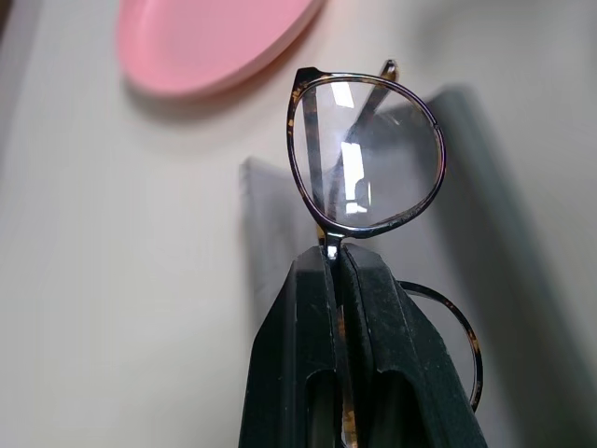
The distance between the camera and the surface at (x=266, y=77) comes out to 0.24 meters.
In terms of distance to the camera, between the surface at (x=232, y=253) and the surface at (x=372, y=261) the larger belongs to the surface at (x=232, y=253).
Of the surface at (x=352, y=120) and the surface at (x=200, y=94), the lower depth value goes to the surface at (x=352, y=120).
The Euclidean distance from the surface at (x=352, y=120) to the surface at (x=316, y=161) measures 0.02 meters.
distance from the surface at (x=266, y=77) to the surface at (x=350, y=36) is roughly 0.06 meters
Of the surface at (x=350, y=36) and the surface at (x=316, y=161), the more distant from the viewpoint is the surface at (x=350, y=36).
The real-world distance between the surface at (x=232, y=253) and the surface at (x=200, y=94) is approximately 0.12 meters.
